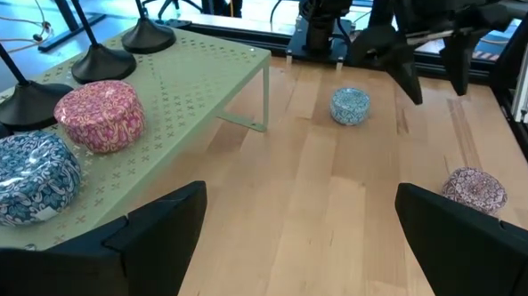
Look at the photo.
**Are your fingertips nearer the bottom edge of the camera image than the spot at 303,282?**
No.

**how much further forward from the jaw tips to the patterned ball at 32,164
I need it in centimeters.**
7.1 centimeters.

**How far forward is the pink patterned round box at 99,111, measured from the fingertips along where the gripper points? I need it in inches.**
4.7 inches.

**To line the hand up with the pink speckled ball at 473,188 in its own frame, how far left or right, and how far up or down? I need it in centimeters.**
Right: 23.1 centimeters / down: 11.3 centimeters.

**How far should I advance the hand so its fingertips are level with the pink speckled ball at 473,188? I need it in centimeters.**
21.0 centimeters.

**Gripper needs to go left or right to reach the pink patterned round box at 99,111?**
Left.

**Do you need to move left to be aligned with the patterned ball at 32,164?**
Yes.

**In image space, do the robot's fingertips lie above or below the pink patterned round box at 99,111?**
Below.

